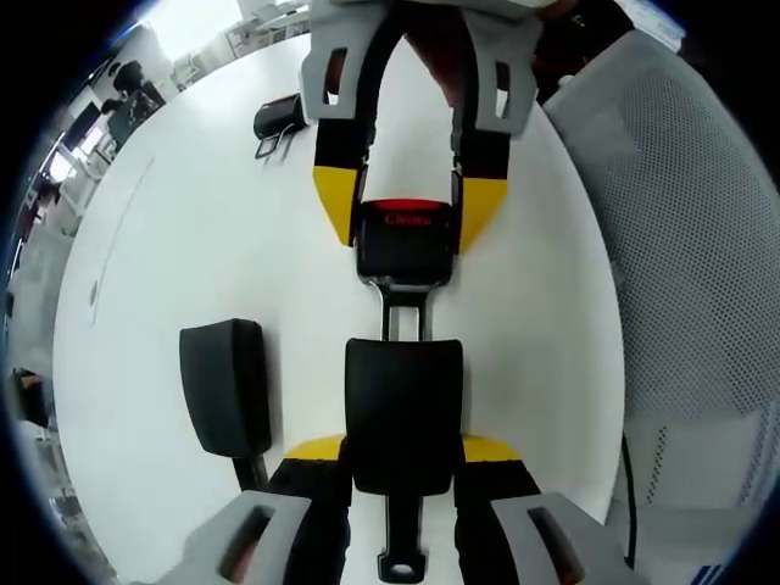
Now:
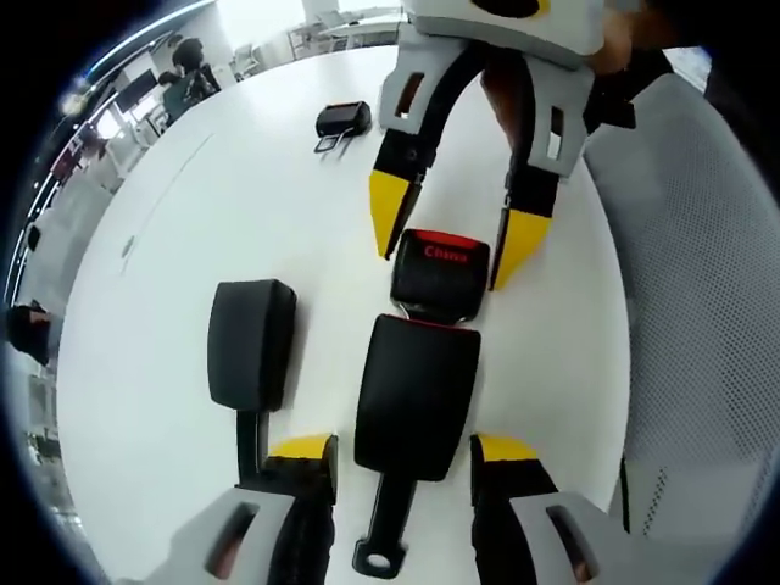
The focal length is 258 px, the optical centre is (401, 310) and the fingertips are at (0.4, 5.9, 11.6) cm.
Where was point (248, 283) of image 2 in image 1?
[208, 327]
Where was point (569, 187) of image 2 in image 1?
[530, 144]
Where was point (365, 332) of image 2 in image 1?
[338, 347]
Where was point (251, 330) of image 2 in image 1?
[222, 378]
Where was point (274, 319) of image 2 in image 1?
[242, 361]
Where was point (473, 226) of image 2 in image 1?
[430, 193]
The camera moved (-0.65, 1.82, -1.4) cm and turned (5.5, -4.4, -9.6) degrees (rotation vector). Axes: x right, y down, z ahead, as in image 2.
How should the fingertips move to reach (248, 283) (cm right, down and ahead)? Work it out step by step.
Match in image 1: (208, 327)
Lens distortion: large, but it has little effect on this depth
Corrected for the turn = (208, 327) rotated by (-5.5, 4.4, 9.6) degrees = (234, 321)
Shift in y = 321 − 283 = 38 px
Pixels from centre = 321 − 310 = 11 px
Depth = (focal length × move down − pixels from centre × move ahead) / shift = (258 × 1.82 − 11 × (-1.4)) / 38 = (469.56 − (-15.4)) / 38 = 484.96 / 38 = 12.8 cm
Right of the camera ≈ -8.7 cm
Down from the camera ≈ -1.5 cm
Offset = (right, down, depth) − fingertips = (-8.7, -1.5, 12.8) − (0.4, 5.9, 11.6) = (-9.1, -7.4, 1.2) cm
Is that point where the fingertips would close? no
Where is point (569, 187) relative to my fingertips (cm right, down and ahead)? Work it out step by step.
Match in image 1: (530, 144)
Lens distortion: too large to triangulate
Depth by eye ≈ 17.7 cm
Right of the camera ≈ 15.2 cm
Down from the camera ≈ -11.1 cm
Offset = (right, down, depth) − fingertips = (15.2, -11.1, 17.7) − (0.4, 5.9, 11.6) = (14.8, -17.0, 6.1) cm
Is that point where the fingertips would close? no
